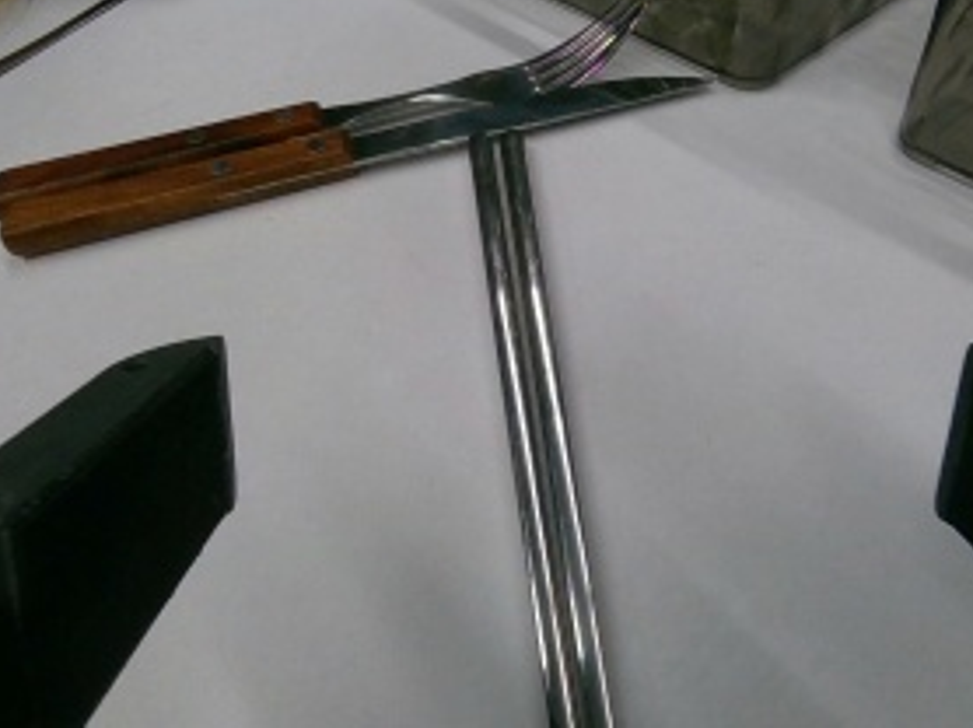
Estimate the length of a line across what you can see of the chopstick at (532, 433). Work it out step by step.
Actual size ≈ 1.1 cm
Edge pixels: (509, 437), (565, 428)
Size in the image = √((565 − 509)² + (437 − 428)²) = 57 px
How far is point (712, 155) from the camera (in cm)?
20.8
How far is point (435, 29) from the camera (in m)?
0.269
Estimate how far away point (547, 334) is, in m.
0.172
